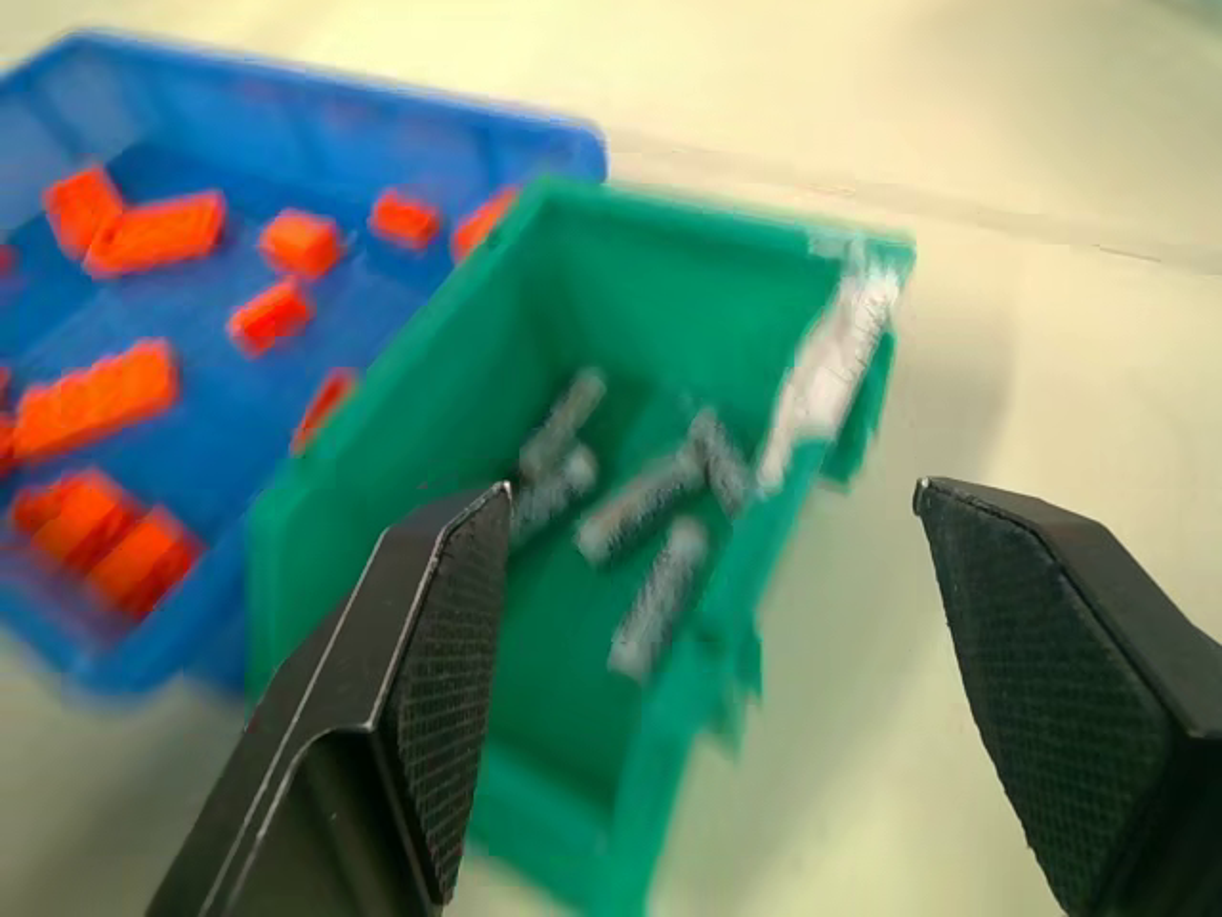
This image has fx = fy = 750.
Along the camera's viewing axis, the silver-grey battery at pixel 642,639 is 0.21 metres out.
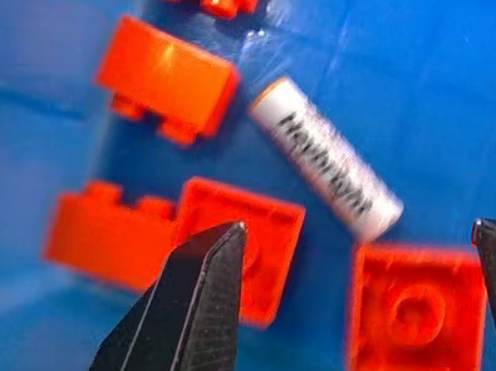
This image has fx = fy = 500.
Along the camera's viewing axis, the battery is 0.14 metres out.
